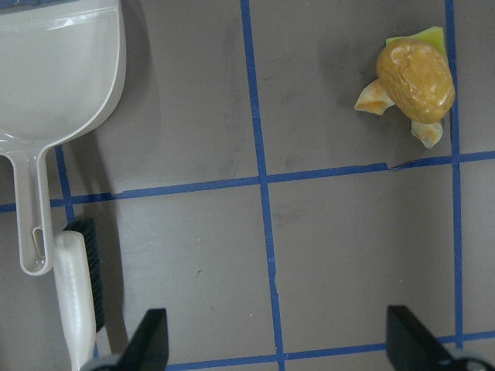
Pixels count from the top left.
Would you need to slide right to line up with the handle @ column 35, row 231?
Answer: no
How far in front of the tool tip does the handle @ column 35, row 231 sit along the gripper's pointing direction, ignoring sideways offset? No need to be exact.
Answer: 20 centimeters
